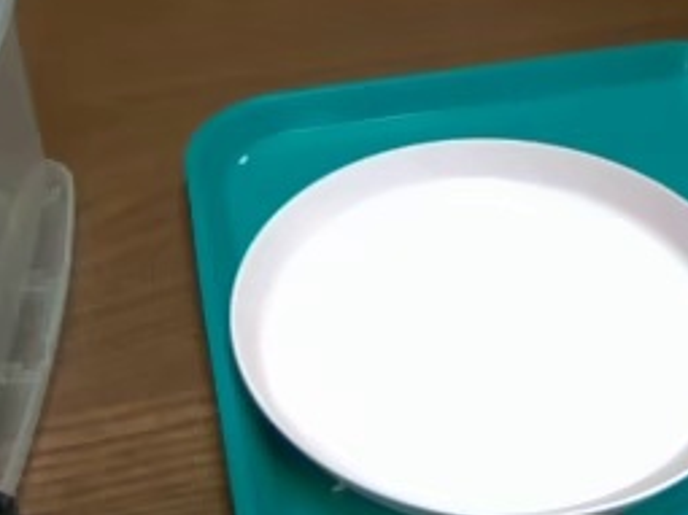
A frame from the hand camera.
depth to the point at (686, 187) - 37.9 centimeters.
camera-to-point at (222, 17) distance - 52.5 centimeters.
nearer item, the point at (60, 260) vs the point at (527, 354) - The point at (527, 354).
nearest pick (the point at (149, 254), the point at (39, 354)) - The point at (39, 354).
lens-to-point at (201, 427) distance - 29.7 centimeters.
